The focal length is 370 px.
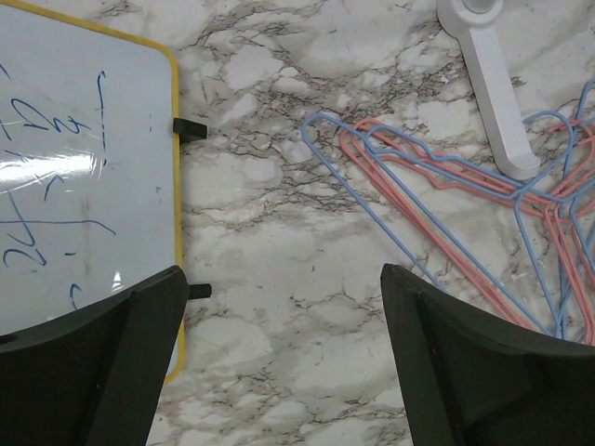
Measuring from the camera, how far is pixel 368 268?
370 millimetres

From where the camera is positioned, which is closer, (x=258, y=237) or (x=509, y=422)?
(x=509, y=422)

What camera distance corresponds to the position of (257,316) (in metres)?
0.358

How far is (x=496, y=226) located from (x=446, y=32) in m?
0.212

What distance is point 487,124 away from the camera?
377 millimetres

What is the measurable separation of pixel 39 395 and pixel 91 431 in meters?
0.022

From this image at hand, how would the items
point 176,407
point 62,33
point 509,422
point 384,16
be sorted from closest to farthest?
point 509,422
point 62,33
point 176,407
point 384,16

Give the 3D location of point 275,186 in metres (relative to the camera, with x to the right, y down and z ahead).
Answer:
(-0.025, -0.041, 0.362)

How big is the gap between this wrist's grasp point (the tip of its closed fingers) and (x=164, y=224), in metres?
0.204

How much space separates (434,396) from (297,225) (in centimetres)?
27.7

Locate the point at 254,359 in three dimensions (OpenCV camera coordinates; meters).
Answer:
(-0.046, 0.129, 0.357)

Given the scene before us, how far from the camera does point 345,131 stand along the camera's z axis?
0.365 metres

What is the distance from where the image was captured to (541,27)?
1.291 ft

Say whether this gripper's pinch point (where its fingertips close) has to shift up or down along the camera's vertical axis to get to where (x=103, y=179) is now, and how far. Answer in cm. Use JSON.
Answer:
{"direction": "up", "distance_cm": 5.7}

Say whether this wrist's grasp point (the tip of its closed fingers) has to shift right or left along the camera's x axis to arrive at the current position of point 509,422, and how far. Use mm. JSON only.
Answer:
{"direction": "right", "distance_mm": 44}

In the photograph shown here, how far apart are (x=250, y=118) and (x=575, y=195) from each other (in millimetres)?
344

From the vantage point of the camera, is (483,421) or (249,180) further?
(249,180)

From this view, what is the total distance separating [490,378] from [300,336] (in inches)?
12.16

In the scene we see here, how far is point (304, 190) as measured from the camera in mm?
365

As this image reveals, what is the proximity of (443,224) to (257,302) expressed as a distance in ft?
0.679

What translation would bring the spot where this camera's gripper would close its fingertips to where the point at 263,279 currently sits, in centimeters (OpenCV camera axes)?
(-3.0, 3.2, 21.0)

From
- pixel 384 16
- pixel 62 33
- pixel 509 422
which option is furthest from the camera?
pixel 384 16

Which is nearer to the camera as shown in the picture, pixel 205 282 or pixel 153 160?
pixel 153 160

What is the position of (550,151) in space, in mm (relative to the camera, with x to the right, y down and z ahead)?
(272, -83, 392)

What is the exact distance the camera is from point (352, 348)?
367 mm

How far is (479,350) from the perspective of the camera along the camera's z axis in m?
0.070

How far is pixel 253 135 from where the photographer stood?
1.185 feet
